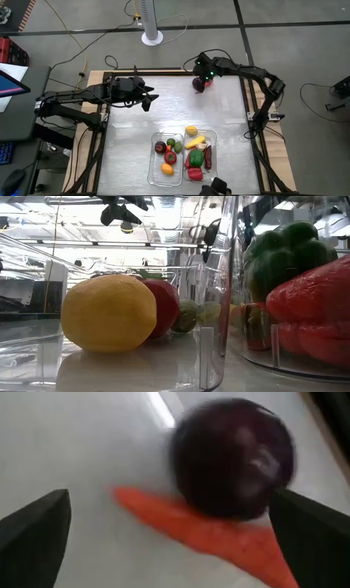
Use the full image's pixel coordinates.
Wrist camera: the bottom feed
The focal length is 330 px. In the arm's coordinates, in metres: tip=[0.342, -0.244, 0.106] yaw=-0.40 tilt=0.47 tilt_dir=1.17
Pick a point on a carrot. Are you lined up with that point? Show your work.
Carrot: at (216, 535)
Going straight down, the gripper lands at: (156, 497)
Offset right in the picture ≈ 0.038 m
Offset up in the picture ≈ -0.022 m
Picture right, in the arm's axes = (cos(yaw), sin(yaw)) = (cos(-0.40), sin(-0.40)) = (0.921, -0.389)
Picture up, in the arm's axes = (-sin(yaw), cos(yaw)) = (0.389, 0.921)
Move = offset right × picture right + offset up × picture up = 0.038 × (0.921, -0.389) + (-0.022) × (0.389, 0.921) = (0.026, -0.035) m
Goal = tip + move = (0.342, -0.244) + (0.026, -0.035) = (0.368, -0.279) m
Distance to move = √(0.026² + (-0.035)²) = 0.044 m
Lined up (within 0.02 m)? 0.044 ≥ 0.02, so no
